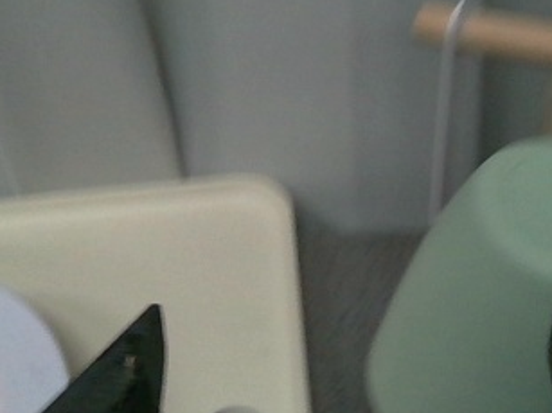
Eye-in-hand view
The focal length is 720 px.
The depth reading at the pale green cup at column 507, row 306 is 7.4 in.
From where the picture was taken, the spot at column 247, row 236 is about 16.1 in away.
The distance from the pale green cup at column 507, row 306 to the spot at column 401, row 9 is 6.9 in.
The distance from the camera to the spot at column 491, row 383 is 8.2 in.
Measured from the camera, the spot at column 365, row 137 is 14.8 in away.
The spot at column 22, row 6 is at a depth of 12.8 in.
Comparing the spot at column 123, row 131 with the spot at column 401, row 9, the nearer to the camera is the spot at column 401, row 9.
